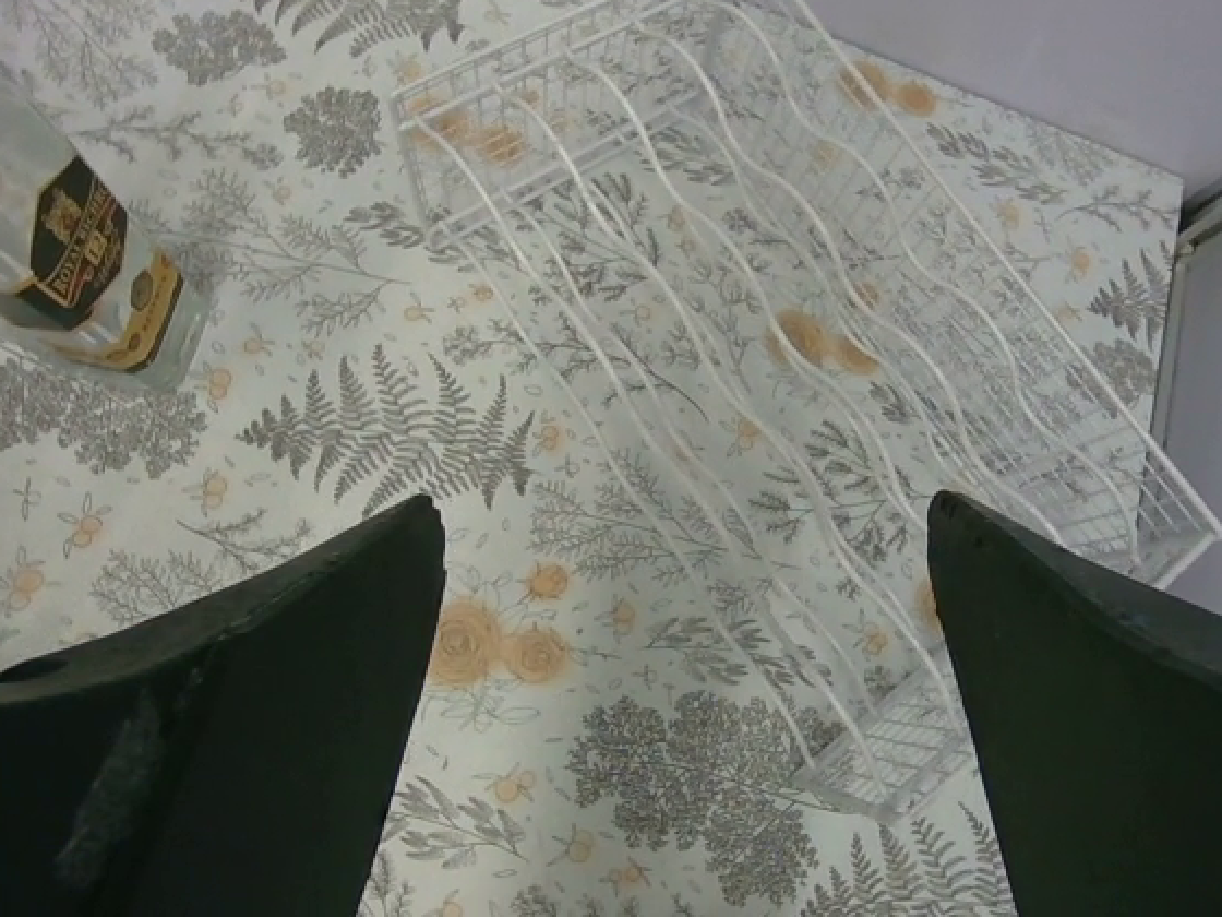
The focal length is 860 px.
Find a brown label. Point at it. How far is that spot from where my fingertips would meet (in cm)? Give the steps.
Where the fingertips would meet: at (681, 516), depth ~ 14.9 cm
Brown label: at (79, 219), depth ~ 34.0 cm
Ahead = object depth - fingertip depth = 34.0 - 14.9 = 19.1 cm
Right of the fingertips ~ -24.5 cm
Down from the fingertips ~ -9.4 cm
Straight-line distance = sqrt(ahead**2 + right**2 + down**2) = sqrt(19.1**2 + (-24.5)**2 + (-9.4)**2) = 32.5 cm
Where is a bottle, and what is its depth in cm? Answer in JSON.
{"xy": [84, 291], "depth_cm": 35.4}
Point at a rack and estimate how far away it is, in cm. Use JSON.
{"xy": [710, 199], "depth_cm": 55.4}
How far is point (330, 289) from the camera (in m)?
0.492
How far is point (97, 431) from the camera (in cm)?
44.8
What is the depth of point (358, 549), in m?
0.114
